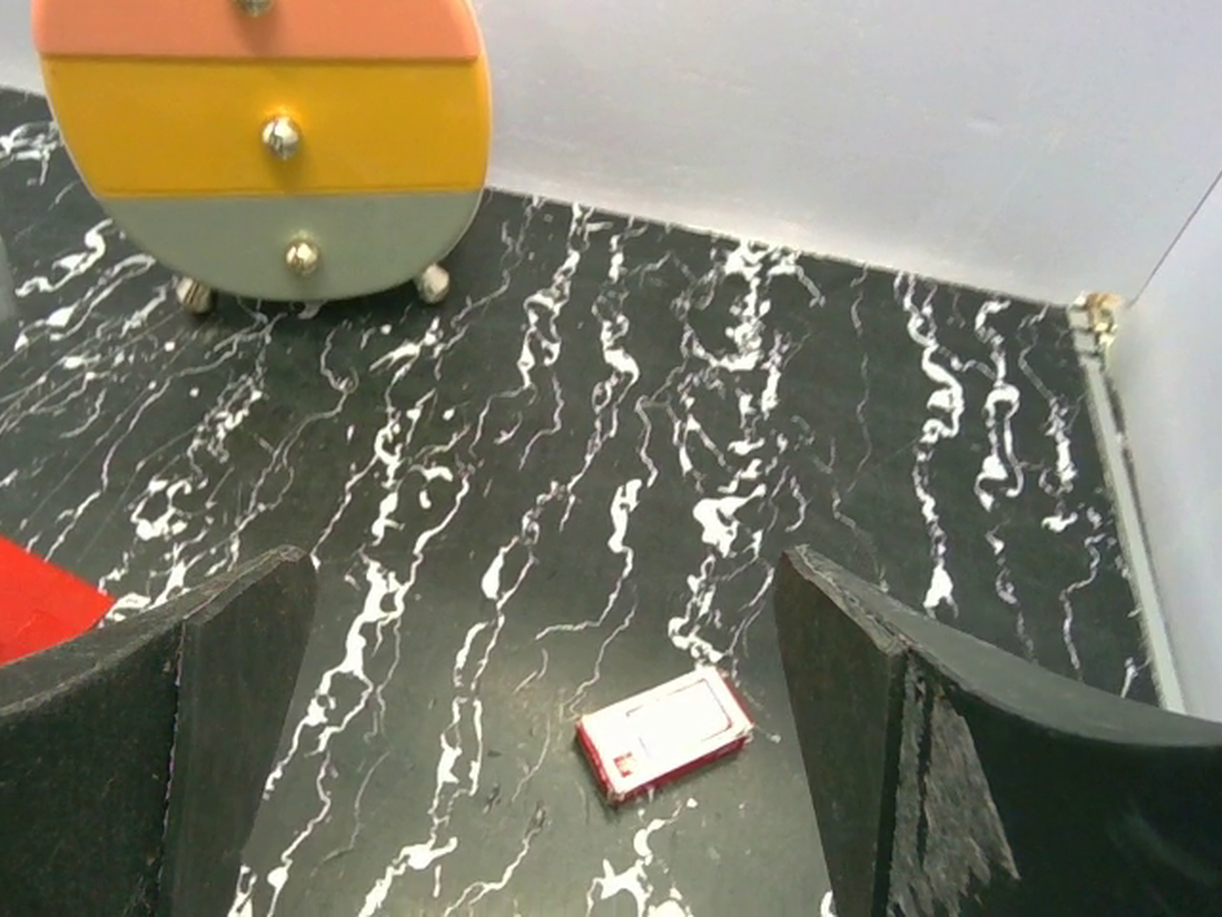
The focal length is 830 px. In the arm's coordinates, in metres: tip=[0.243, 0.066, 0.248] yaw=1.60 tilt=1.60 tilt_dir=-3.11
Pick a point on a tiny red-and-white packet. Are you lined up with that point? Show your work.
Tiny red-and-white packet: pixel (661, 730)
Going straight down, the gripper lands at: (525, 911)
Error right in the image ~ 0.058 m
Error up in the image ~ 0.069 m
Image right, in the arm's axes = (cos(yaw), sin(yaw)) = (cos(1.60), sin(1.60)) = (-0.029, 1.000)
Image up, in the arm's axes = (-sin(yaw), cos(yaw)) = (-1.000, -0.029)
Move = error right * image right + error up * image up = 0.058 * (-0.029, 1.000) + 0.069 * (-1.000, -0.029) = (-0.071, 0.056) m
New position = tip + move = (0.243, 0.066) + (-0.071, 0.056) = (0.172, 0.122) m
Distance to move = sqrt((-0.071)**2 + 0.056**2) = 0.090 m
Lined up (within 0.02 m)? 0.090 >= 0.02, so no
